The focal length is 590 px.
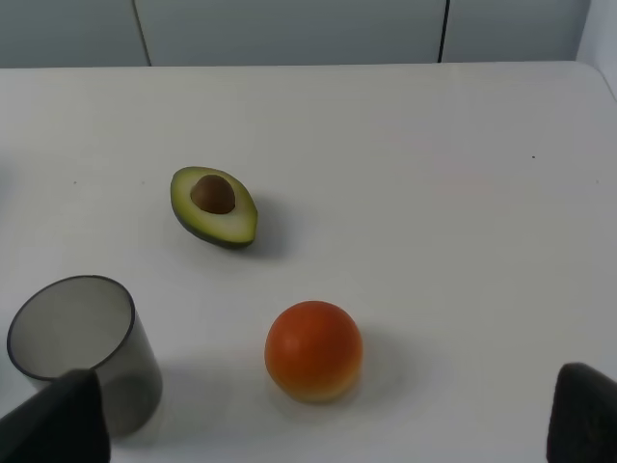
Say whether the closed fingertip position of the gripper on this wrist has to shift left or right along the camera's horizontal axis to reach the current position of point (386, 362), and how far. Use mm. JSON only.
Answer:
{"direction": "right", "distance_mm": 52}

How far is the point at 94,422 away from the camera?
113 mm

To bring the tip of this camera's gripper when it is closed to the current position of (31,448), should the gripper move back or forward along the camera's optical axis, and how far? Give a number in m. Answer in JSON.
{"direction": "back", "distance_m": 0.030}

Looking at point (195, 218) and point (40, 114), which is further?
point (40, 114)

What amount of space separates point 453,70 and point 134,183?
37.5 cm

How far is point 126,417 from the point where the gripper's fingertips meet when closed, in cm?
28.3

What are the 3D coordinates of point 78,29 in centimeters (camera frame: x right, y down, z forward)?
(-31.7, -27.8, 81.1)

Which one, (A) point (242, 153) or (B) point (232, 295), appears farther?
(A) point (242, 153)

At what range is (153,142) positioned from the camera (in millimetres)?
593

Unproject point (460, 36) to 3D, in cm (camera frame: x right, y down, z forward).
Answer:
(19.5, -25.6, 77.3)

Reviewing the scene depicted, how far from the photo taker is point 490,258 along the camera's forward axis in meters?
0.486

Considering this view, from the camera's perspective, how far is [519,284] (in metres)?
0.469

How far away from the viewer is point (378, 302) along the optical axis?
458 millimetres

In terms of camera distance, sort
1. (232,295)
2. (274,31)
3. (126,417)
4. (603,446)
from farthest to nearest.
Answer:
(274,31)
(232,295)
(126,417)
(603,446)

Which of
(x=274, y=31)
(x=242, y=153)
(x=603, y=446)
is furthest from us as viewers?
(x=274, y=31)

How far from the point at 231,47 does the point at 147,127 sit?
0.849ft

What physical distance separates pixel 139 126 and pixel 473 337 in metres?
0.392

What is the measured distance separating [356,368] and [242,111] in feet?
1.111

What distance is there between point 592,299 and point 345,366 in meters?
0.214

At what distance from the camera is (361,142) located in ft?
1.931

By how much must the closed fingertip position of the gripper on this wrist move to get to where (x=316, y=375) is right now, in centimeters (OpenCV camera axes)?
(0.1, 6.0, 24.9)

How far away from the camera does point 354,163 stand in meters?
0.568

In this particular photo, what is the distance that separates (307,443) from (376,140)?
1.040 ft

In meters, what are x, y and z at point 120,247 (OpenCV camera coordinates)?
(-0.161, 0.013, 0.498)

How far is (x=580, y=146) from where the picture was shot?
0.580m

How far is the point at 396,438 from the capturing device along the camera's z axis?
0.384 meters
